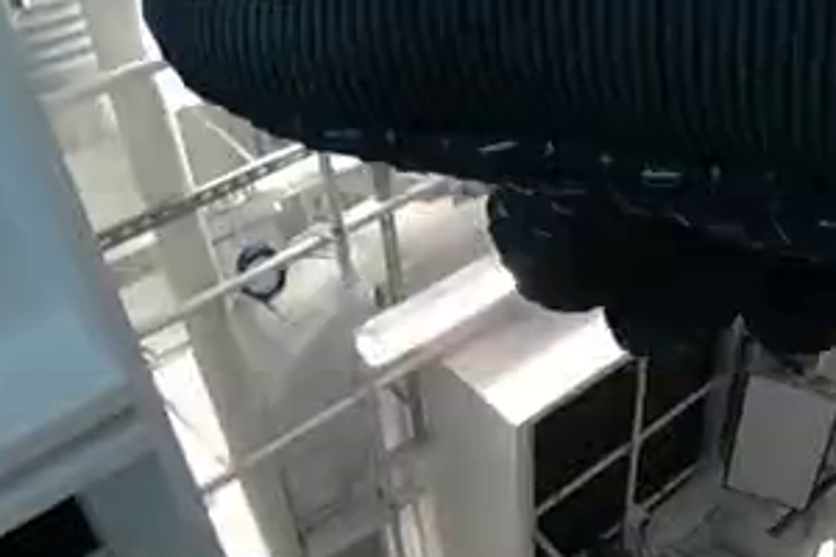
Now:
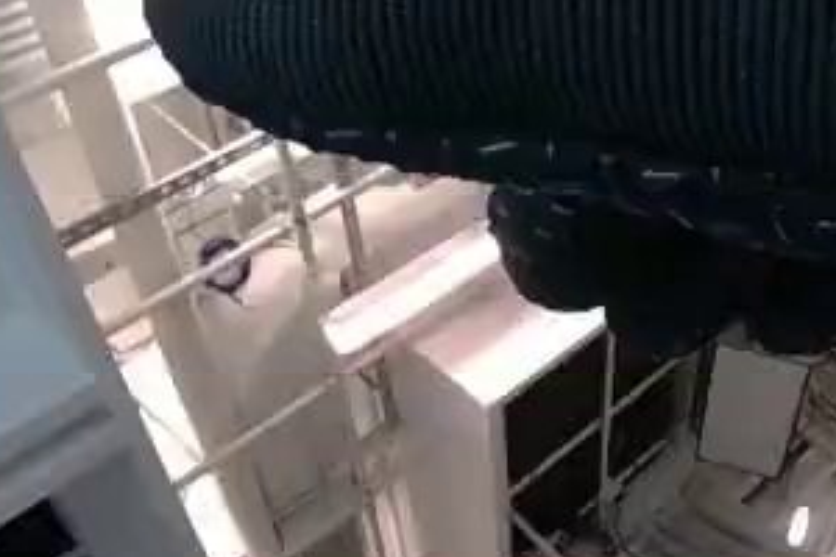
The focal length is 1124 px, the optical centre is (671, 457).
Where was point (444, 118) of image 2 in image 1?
on the gripper
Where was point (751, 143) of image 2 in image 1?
on the gripper
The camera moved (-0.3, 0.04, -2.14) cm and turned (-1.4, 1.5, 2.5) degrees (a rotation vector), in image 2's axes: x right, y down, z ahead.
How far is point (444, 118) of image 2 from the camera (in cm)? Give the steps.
In image 1: it moves with the camera, so can't triangulate
Estimated depth ≈ 7.7 cm
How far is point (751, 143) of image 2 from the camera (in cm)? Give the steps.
In image 1: it moves with the camera, so can't triangulate
Estimated depth ≈ 6.7 cm
